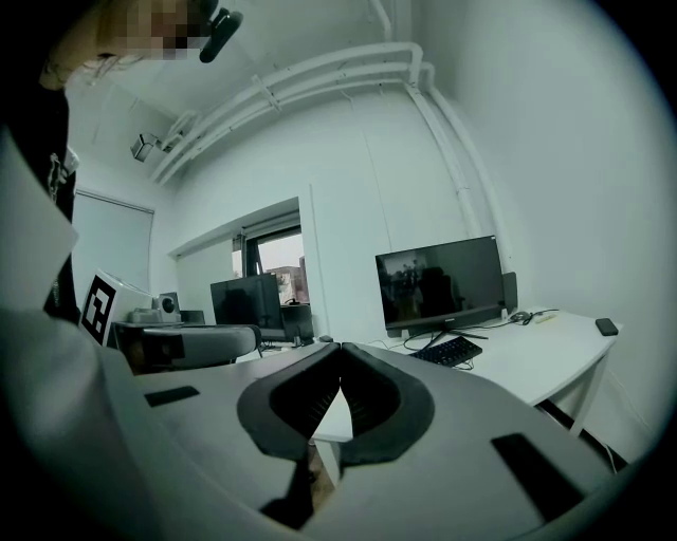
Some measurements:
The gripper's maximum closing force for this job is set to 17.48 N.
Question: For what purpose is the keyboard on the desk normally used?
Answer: It is normally used for typing text and commands into a computer.

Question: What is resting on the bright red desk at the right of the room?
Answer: The desk at the right is white rather than red, and a monitor and a keyboard are among the items on it.

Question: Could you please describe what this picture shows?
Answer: The picture shows a wide-angle view past a dark gripper into a pale-walled office with desks, monitors, a window and overhead pipes, with a person partly visible at the upper left.

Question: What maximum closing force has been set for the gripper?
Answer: 17.48 N

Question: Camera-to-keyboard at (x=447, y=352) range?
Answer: 52 cm

